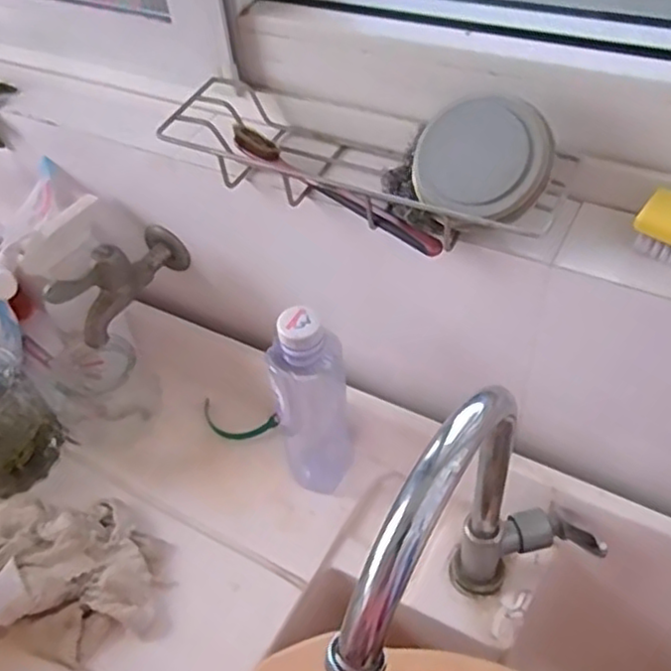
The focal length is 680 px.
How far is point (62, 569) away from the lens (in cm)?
52.7

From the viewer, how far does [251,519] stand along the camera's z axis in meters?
0.591

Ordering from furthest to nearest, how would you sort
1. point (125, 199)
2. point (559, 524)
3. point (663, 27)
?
point (125, 199) > point (559, 524) > point (663, 27)

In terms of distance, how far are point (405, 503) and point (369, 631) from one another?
51mm

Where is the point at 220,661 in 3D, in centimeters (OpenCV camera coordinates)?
(-8.6, 24.6, 51.4)

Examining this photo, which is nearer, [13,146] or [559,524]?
[559,524]

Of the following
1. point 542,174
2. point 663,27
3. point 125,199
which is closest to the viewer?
point 542,174

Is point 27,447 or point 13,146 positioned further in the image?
point 13,146

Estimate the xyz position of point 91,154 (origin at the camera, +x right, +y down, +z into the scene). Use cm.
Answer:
(-22.2, -16.5, 62.2)

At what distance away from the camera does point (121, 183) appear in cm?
62.7

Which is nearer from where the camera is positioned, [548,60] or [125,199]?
[548,60]

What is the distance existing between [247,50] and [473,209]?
243 mm

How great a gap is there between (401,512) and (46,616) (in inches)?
14.91

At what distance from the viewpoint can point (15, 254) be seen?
569 mm

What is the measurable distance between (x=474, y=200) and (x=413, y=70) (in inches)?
4.73

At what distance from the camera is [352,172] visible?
50.0 cm

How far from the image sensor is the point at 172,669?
50.7cm

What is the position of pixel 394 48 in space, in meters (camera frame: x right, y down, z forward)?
(0.040, -0.196, 0.465)

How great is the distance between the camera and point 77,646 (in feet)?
1.672

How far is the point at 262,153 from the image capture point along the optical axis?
0.490 meters

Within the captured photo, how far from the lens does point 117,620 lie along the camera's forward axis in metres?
0.520

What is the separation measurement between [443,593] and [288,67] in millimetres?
424

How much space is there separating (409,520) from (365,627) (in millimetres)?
45
